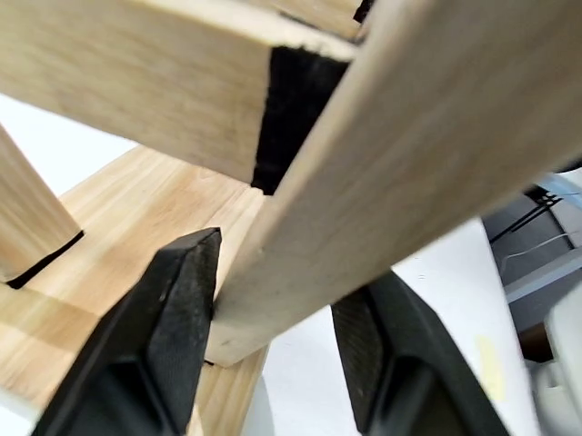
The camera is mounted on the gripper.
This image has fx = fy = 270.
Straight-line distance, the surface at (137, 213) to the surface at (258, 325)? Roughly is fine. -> The straight-line distance between the surface at (137, 213) and the surface at (258, 325) is 154 millimeters.
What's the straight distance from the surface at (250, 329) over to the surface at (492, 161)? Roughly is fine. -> Straight-line distance, the surface at (250, 329) to the surface at (492, 161): 76 millimeters.
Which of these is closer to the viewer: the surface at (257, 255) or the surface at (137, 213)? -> Of the two, the surface at (257, 255) and the surface at (137, 213), the one nearest the camera is the surface at (257, 255).
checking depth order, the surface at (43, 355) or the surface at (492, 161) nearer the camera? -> Out of the surface at (43, 355) and the surface at (492, 161), closest to the camera is the surface at (492, 161).
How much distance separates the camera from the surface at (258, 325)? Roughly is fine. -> The depth of the surface at (258, 325) is 84 millimeters.
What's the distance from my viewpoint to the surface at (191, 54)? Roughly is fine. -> Judging by eye, the surface at (191, 54) is 47 millimeters from the camera.
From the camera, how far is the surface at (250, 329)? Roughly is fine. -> Looking through the camera, the surface at (250, 329) is about 88 millimeters away.
